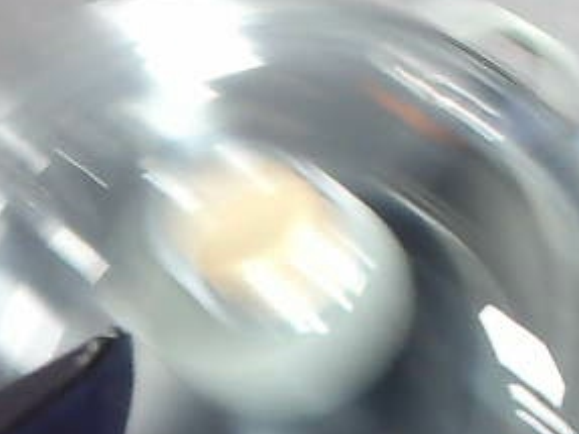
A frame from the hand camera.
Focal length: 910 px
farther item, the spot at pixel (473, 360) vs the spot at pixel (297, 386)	the spot at pixel (473, 360)
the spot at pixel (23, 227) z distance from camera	33 cm
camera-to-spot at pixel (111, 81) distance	33 cm
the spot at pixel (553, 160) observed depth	31 cm
